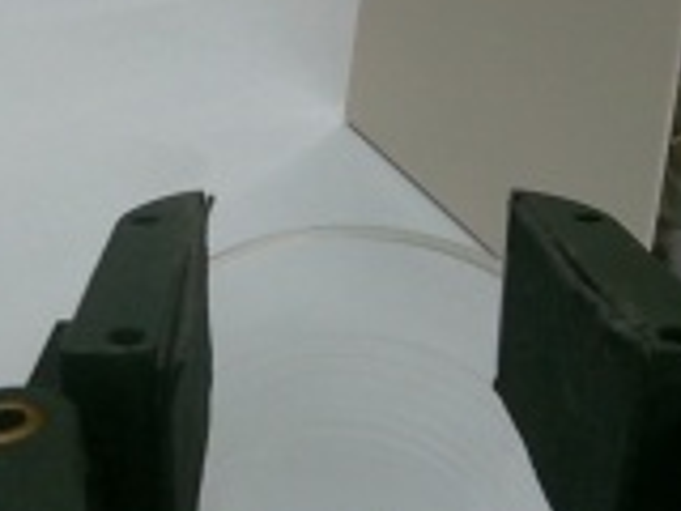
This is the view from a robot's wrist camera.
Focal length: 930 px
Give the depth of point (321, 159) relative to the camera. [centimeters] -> 29.9 cm
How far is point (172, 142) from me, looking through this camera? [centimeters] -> 29.6 cm
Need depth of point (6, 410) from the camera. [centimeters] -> 7.1 cm
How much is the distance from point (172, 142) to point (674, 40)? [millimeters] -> 160 mm
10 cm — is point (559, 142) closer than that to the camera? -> no
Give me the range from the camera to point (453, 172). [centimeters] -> 27.5 cm
